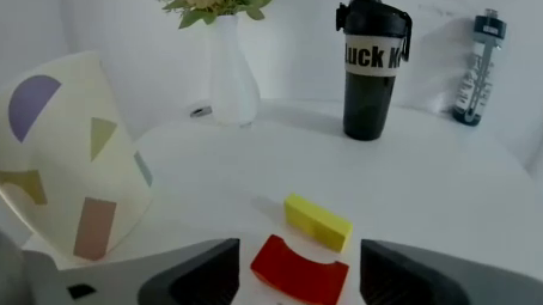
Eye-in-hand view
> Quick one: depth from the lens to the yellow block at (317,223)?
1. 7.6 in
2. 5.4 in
2
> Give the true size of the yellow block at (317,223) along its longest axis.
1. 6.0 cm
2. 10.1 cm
1
